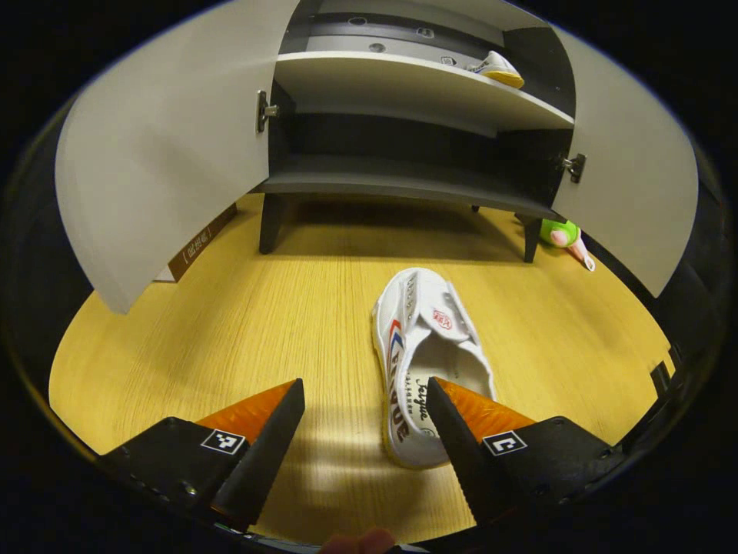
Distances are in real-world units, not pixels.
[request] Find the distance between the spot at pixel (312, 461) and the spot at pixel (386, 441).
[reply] 64 millimeters
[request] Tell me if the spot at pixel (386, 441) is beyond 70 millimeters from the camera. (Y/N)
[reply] Y
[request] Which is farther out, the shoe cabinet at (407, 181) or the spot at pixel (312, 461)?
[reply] The shoe cabinet at (407, 181)
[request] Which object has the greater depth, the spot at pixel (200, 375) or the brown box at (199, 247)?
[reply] The brown box at (199, 247)
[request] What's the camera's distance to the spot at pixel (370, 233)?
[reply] 429 millimeters
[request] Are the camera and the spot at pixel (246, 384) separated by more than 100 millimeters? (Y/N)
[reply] Y
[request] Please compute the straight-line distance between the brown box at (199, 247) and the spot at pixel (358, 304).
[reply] 286 millimeters
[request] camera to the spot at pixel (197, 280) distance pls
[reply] 291 millimeters
